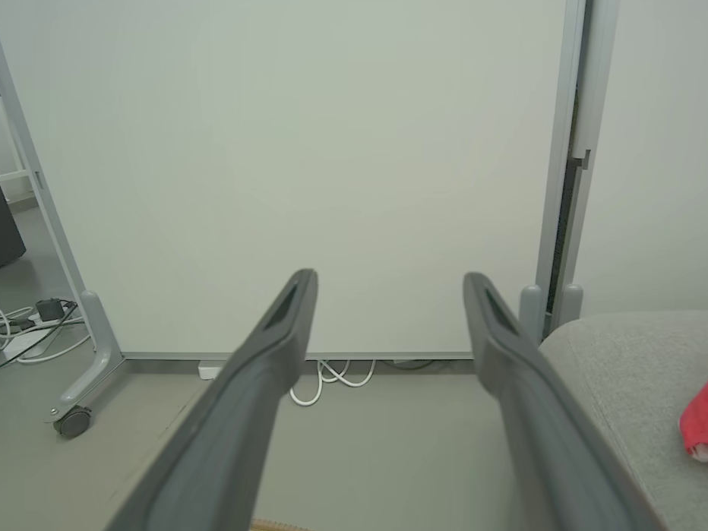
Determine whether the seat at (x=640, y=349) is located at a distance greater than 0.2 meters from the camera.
yes
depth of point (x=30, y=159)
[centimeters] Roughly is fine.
75
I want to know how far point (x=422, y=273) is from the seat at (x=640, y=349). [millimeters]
423
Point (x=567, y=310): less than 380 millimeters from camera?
no
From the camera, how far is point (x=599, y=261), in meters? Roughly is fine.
0.66
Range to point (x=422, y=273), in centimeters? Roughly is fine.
73
